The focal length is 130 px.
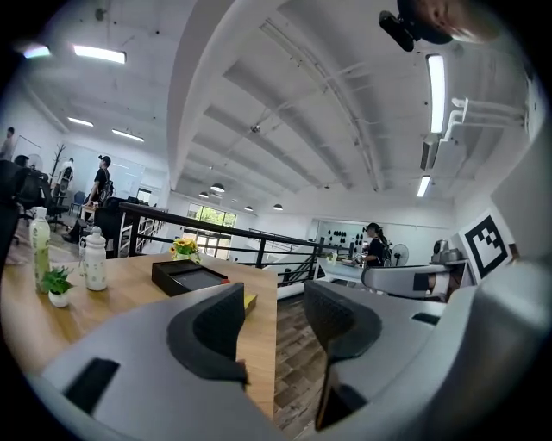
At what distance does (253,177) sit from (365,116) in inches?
191.76

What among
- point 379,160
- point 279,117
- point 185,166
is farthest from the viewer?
point 185,166

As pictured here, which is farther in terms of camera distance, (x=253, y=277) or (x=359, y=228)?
(x=359, y=228)

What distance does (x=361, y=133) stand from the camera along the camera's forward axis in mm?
2210

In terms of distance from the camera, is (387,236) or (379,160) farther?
(387,236)

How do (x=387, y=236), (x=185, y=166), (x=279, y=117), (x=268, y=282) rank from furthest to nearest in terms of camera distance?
(x=185, y=166), (x=387, y=236), (x=279, y=117), (x=268, y=282)

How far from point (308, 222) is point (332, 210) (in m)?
1.178

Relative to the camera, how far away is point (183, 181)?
17.005 feet

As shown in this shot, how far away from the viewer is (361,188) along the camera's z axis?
4.829m

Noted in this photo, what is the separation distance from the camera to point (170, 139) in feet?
5.141

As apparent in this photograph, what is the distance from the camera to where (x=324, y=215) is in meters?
5.437

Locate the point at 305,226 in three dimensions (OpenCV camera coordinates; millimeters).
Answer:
(1338, 334, 5734)

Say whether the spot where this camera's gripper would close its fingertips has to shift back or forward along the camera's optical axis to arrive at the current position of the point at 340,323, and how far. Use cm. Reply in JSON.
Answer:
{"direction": "back", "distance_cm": 5.4}

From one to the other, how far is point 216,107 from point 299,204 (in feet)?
16.153

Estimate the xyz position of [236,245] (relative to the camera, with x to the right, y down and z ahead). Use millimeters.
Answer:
(-1929, 1267, 6237)

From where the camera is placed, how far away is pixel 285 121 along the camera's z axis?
2439 millimetres

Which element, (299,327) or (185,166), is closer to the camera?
(299,327)

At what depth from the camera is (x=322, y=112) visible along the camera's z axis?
217.7 cm

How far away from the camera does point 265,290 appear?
2.059ft

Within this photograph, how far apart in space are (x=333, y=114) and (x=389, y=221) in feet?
13.507

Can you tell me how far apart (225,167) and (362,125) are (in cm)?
502.2

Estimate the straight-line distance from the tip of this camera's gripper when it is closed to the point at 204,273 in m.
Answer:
0.551

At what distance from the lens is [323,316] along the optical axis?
70 mm

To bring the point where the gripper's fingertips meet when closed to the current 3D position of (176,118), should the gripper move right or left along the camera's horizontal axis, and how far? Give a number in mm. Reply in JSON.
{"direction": "left", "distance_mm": 1227}

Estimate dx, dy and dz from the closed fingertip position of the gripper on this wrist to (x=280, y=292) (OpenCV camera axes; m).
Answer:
(0.072, 1.127, 1.834)

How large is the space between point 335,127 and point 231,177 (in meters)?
4.651

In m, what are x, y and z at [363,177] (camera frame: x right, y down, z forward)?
(3.179, -1.548, 4.093)
